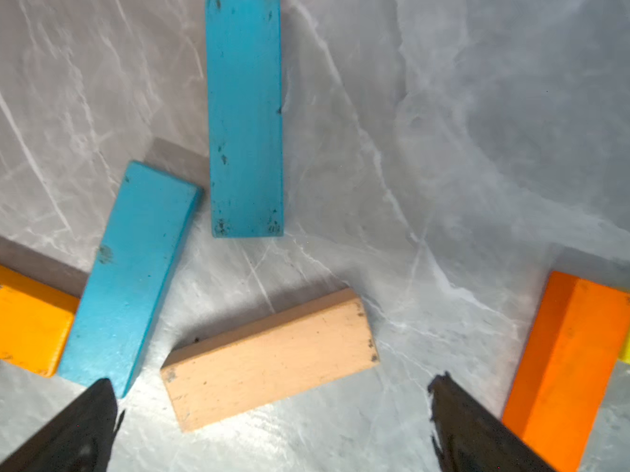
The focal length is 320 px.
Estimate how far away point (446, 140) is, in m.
0.15
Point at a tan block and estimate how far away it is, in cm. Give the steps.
Position in the image: (270, 359)
Endpoints: (168, 395), (369, 323)
Apparent size = √((369 − 168)² + (395 − 323)²) = 214 px
Physical size ≈ 9.1 cm
Depth = focal length × physical size ÷ apparent size = 320 × 9.1 ÷ 214 = 13.6 cm
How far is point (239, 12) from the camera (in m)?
0.13
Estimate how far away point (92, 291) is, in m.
0.13
